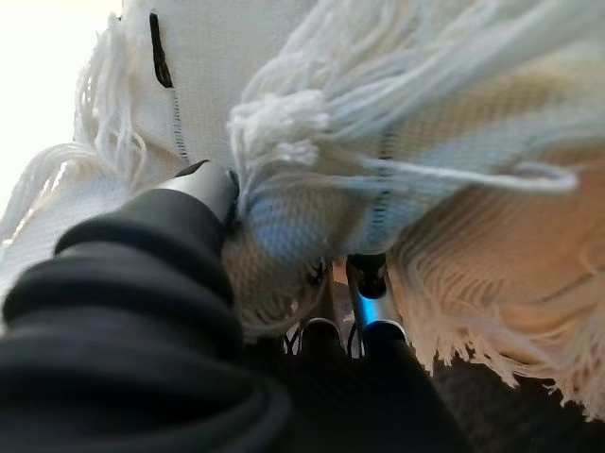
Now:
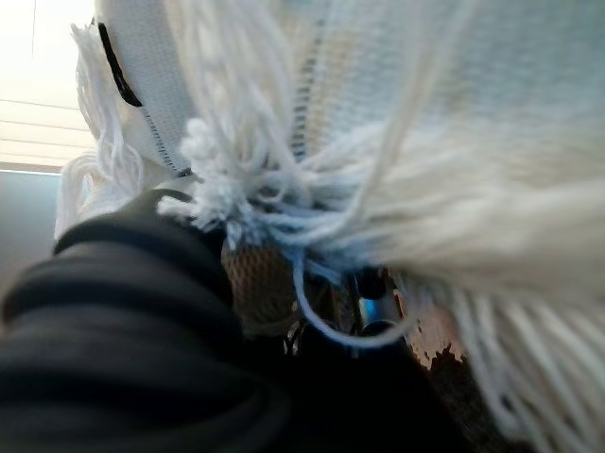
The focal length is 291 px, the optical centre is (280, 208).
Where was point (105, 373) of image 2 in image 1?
on the gripper
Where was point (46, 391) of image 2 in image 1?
on the gripper
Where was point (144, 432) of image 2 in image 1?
on the gripper
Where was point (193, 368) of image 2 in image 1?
on the gripper
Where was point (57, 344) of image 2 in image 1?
on the gripper
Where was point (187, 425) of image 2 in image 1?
on the gripper
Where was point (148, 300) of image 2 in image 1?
on the gripper
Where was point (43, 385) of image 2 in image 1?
on the gripper
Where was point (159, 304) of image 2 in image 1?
on the gripper
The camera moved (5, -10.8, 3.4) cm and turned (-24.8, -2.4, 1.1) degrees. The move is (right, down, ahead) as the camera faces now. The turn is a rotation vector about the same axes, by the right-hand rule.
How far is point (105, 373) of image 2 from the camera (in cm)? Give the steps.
In image 1: it moves with the camera, so can't triangulate
Estimated depth ≈ 4.0 cm
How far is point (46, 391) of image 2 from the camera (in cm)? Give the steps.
In image 1: it moves with the camera, so can't triangulate
Estimated depth ≈ 3.9 cm
